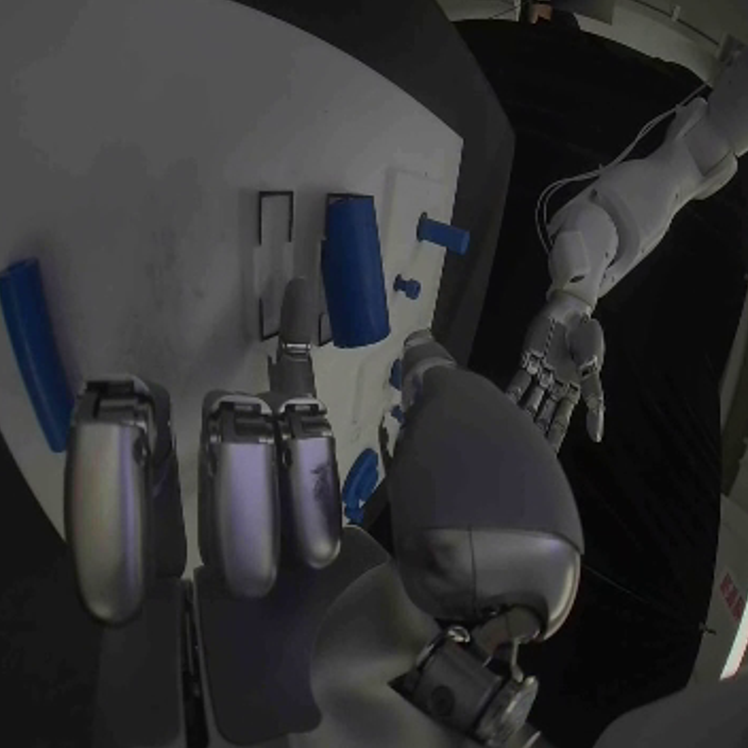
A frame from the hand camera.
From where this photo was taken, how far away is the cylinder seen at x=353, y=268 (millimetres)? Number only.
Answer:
139
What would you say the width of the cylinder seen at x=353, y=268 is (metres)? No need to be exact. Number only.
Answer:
0.03
